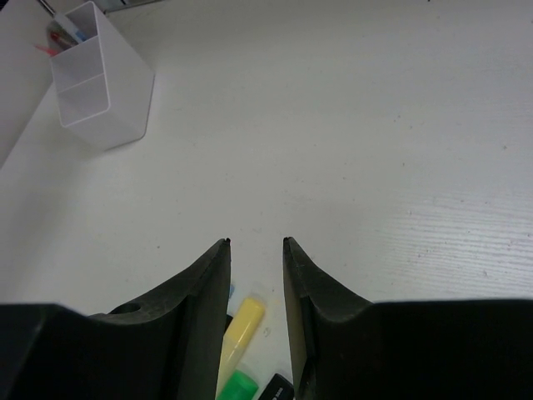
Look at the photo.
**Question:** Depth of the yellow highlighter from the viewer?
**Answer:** 31.1 cm

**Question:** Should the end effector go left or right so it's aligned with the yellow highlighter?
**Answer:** left

